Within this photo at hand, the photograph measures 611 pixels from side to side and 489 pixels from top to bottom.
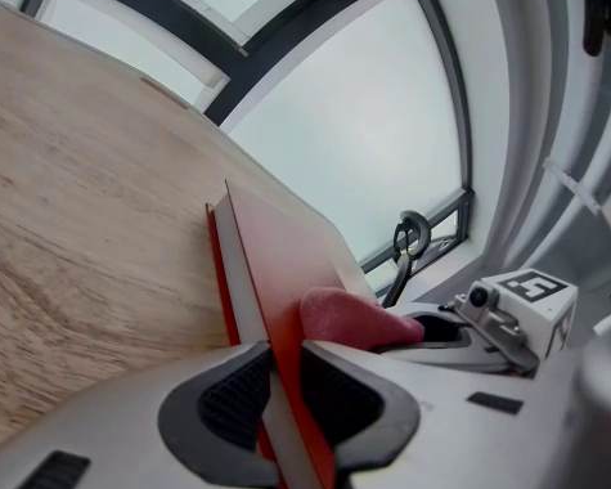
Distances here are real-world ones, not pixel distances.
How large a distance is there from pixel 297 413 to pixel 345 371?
0.053 metres

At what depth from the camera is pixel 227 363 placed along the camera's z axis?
0.230ft

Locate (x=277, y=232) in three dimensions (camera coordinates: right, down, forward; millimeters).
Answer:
(-26, -11, 175)

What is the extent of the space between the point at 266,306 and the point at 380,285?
194.6 centimetres

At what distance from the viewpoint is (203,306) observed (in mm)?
117

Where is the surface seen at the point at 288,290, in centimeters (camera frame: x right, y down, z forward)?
(-1.2, 3.3, 13.9)

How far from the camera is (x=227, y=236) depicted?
5.79 inches

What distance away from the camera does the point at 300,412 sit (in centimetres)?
9.0

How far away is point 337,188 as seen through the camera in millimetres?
1102

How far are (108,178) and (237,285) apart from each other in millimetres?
132

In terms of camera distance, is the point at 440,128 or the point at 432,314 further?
the point at 440,128

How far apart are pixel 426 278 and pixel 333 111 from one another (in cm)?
204.4

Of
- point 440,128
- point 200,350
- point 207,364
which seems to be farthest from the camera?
point 440,128

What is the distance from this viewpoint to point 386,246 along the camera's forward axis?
1700 millimetres

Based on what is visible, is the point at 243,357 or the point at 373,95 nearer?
the point at 243,357

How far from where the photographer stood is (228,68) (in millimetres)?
500

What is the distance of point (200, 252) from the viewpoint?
142 mm

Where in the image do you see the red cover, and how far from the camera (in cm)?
(286, 255), 16.0 cm
